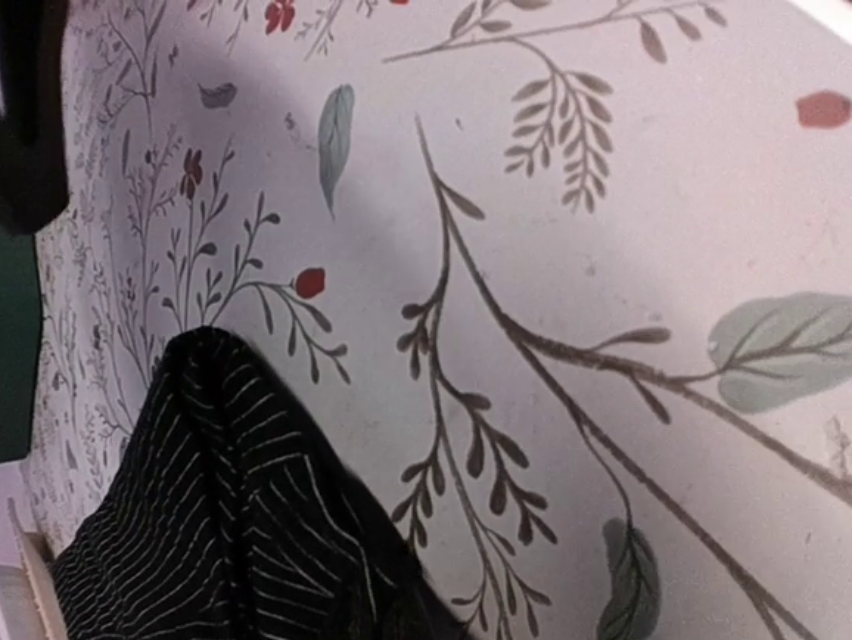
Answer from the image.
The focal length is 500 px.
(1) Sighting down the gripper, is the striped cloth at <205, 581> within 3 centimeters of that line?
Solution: No.
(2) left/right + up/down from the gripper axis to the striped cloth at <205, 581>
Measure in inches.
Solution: Left 2.0 inches, down 1.2 inches.
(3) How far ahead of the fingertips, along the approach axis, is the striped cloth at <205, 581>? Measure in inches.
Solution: Around 1.0 inches.
